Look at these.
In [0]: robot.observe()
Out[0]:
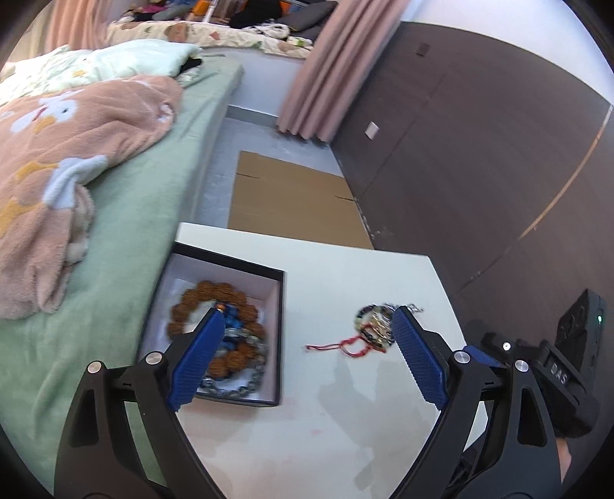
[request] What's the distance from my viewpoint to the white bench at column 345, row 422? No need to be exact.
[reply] approx. 0.19 m
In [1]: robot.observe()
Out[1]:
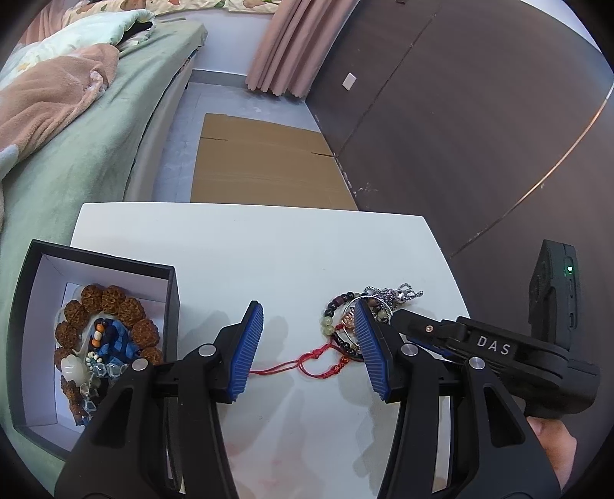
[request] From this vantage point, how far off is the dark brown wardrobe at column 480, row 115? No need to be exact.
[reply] approx. 0.50 m
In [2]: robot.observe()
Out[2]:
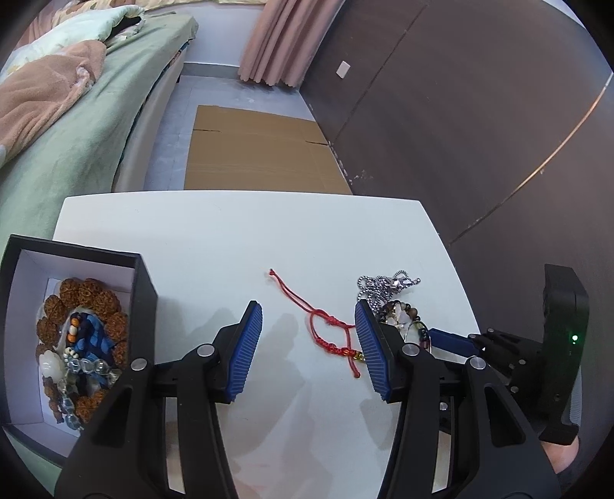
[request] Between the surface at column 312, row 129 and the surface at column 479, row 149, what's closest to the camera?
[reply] the surface at column 479, row 149
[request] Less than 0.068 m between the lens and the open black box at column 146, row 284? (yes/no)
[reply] no
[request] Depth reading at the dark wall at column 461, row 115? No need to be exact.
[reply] approx. 0.53 m
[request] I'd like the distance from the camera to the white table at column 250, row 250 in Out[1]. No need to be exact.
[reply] approx. 0.20 m
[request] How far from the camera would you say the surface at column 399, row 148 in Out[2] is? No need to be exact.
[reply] approx. 0.77 m
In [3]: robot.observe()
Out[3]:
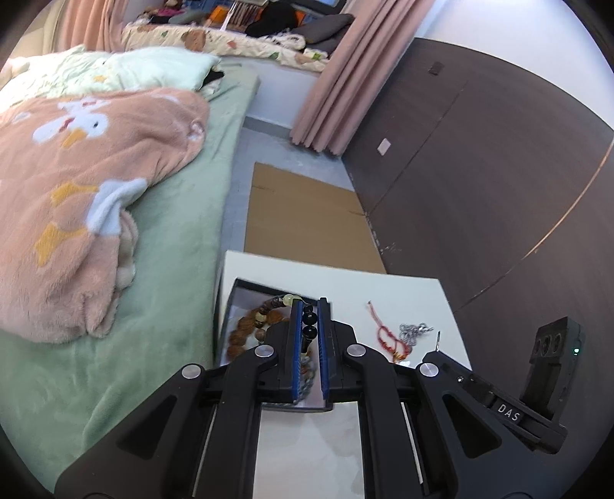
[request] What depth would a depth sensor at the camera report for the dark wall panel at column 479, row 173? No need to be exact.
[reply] approx. 0.72 m
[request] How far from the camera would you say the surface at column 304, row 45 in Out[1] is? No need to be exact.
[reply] approx. 1.04 m
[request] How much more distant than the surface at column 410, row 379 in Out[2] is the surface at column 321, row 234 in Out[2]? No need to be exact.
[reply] approx. 0.16 m
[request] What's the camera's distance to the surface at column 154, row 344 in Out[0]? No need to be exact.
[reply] approx. 0.16 m
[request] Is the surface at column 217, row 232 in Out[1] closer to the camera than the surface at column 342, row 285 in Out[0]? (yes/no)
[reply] yes
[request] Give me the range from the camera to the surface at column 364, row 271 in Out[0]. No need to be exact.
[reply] approx. 0.34 m
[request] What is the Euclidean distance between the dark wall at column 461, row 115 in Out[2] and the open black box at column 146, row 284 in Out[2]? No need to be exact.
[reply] approx. 0.82 m
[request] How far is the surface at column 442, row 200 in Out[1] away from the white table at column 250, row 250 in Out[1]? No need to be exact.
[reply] approx. 0.69 m
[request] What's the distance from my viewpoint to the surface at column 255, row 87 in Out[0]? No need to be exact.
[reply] approx. 1.34 m
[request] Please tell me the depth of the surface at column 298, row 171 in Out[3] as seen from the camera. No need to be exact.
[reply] approx. 1.43 m
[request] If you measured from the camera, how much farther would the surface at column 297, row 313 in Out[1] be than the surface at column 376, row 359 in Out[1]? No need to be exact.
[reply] approx. 0.11 m
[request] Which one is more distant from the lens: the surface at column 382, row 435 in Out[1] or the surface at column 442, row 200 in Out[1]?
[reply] the surface at column 442, row 200 in Out[1]
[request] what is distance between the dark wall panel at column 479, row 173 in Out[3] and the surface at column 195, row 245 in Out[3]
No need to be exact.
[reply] approx. 0.97 m
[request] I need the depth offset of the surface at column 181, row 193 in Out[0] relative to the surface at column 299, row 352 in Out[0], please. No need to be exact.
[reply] approx. 0.09 m
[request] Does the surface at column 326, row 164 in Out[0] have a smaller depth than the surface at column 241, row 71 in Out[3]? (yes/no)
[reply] no
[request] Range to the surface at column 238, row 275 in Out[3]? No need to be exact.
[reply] approx. 0.29 m
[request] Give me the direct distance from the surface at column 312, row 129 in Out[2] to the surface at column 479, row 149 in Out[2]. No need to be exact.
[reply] approx. 0.92 m
